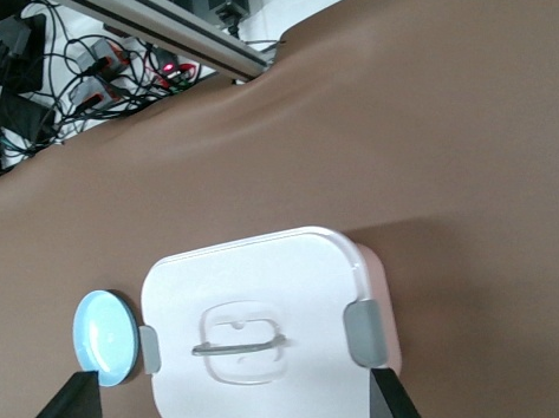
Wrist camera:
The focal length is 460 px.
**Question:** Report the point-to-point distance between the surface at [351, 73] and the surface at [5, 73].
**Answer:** 856mm

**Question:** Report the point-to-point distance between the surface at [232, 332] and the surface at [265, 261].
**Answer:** 101mm

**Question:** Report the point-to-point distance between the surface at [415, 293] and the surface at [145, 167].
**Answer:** 530mm

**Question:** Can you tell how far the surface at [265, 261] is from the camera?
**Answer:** 521mm

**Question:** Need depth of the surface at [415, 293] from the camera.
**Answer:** 588mm

